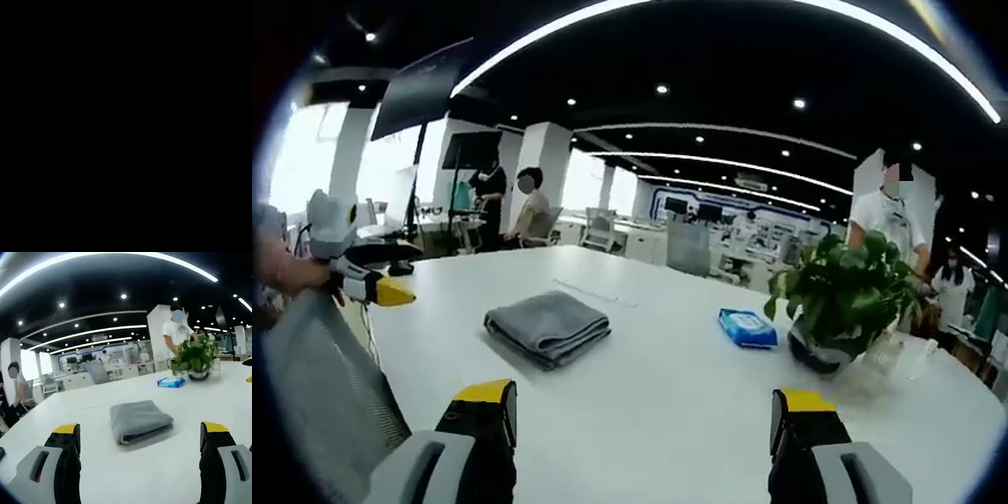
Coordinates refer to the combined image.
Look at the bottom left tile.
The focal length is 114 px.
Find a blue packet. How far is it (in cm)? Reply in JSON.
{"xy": [171, 381], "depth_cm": 70.2}
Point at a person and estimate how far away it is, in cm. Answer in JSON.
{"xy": [176, 332], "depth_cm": 161.9}
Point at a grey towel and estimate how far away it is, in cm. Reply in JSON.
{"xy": [139, 420], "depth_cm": 30.9}
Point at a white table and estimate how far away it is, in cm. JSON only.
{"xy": [225, 399], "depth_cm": 38.6}
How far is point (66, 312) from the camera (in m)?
2.747
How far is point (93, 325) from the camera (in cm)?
449.2
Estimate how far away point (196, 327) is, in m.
5.042
